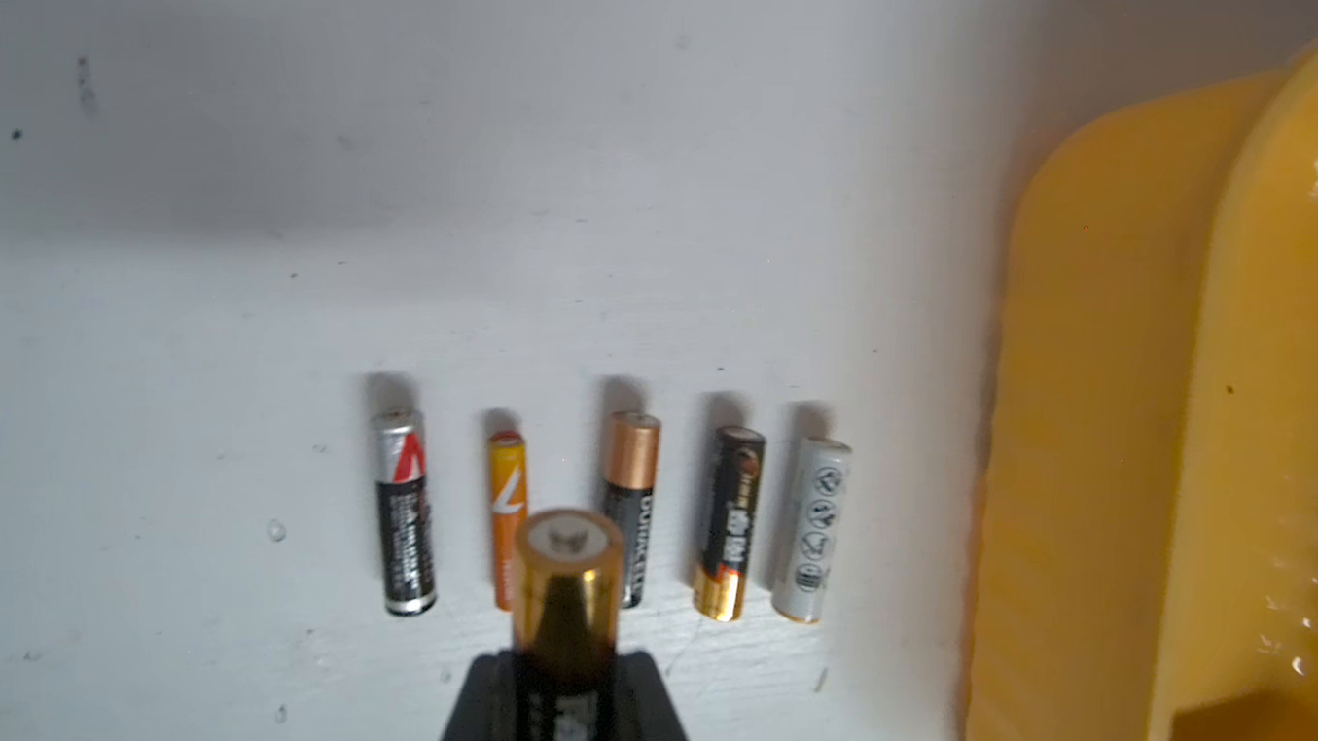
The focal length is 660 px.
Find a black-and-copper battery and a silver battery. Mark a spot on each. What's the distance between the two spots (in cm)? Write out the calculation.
Black-and-copper battery: pixel (721, 581), depth ≈ 18.0 cm
Silver battery: pixel (818, 492), depth ≈ 18.2 cm
Offset across the image ≈ 3.5 cm
Depth offset = 18.2 − 18.0 = 0.2 cm
Distance = √(offset across the image² + depth offset²) = √(3.5² + 0.2²) = 3.5 cm
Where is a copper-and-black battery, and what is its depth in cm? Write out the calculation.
Location: (565, 605)
Edges: (518, 702), (611, 705)
Size in the image = √((611 − 518)² + (705 − 702)²) = 93 px
Physical size ≈ 1.2 cm
Depth = focal length × physical size ÷ size in the image = 660 × 1.2 ÷ 93 = 8.5 cm
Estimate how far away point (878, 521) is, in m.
0.202
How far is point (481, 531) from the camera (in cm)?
17.9
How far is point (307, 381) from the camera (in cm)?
16.6
